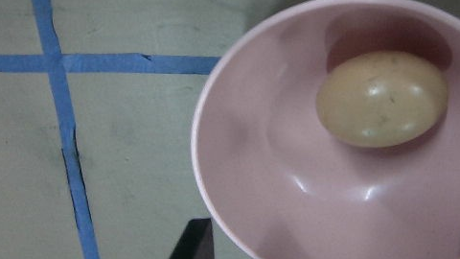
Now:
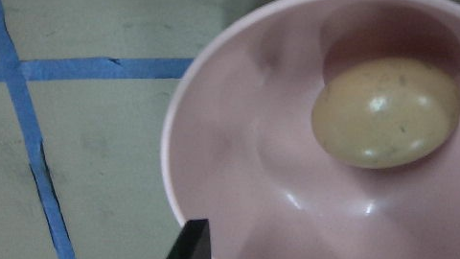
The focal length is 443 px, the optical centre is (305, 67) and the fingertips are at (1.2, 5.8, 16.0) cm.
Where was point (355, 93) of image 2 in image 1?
[355, 79]
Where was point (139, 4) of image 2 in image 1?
[172, 8]
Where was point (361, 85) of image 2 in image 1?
[360, 73]
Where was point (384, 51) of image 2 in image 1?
[381, 48]
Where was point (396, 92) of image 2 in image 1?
[390, 79]
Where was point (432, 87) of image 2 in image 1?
[422, 77]
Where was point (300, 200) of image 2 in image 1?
[306, 185]
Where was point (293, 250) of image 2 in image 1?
[301, 233]
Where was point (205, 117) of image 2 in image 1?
[228, 107]
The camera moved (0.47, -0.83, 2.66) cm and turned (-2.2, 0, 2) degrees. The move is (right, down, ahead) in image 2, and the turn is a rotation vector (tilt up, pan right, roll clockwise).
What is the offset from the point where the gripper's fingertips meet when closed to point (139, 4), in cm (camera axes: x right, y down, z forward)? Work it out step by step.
Match in image 1: (172, 8)
Lens distortion: small
Corrected for the turn = (172, 8) rotated by (2.2, 0, -2) degrees = (169, -5)
Parallax in x = 169 - 139 = 30 px
Pixels from centre = 169 - 305 = -136 px
Depth = (focal length * move right - pixels from centre * move ahead) / parallax = (443 * 0.47 - (-136) * 2.66) / 30 = (208.21 - (-361.76)) / 30 = 569.97 / 30 = 19.0 cm
Right of the camera = (x - centre x) * depth / focal length = (139 - 305) * 19.0 / 443 = -7.1 cm
Down from the camera = (y - centre y) * depth / focal length = (4 - 67) * 19.0 / 443 = -2.7 cm
From the fingertips = (right, down, depth) - fingertips = (-7.1, -2.7, 19.0) - (1.2, 5.8, 16.0) = (-8.3, -8.5, 3.0) cm
Between the fingers? no
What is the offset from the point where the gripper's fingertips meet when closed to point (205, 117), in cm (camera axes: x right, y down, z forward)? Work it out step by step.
Match in image 1: (228, 107)
Lens distortion: small
Corrected for the turn = (228, 107) rotated by (2.2, 0, -2) degrees = (229, 93)
Parallax in x = 229 - 205 = 24 px
Pixels from centre = 229 - 305 = -76 px
Depth = (focal length * move right - pixels from centre * move ahead) / parallax = (443 * 0.47 - (-76) * 2.66) / 24 = (208.21 - (-202.16)) / 24 = 410.37 / 24 = 17.1 cm
Right of the camera = (x - centre x) * depth / focal length = (205 - 305) * 17.1 / 443 = -3.9 cm
Down from the camera = (y - centre y) * depth / focal length = (117 - 67) * 17.1 / 443 = 1.9 cm
From the fingertips = (right, down, depth) - fingertips = (-3.9, 1.9, 17.1) - (1.2, 5.8, 16.0) = (-5.1, -3.9, 1.1) cm
Between the fingers? no
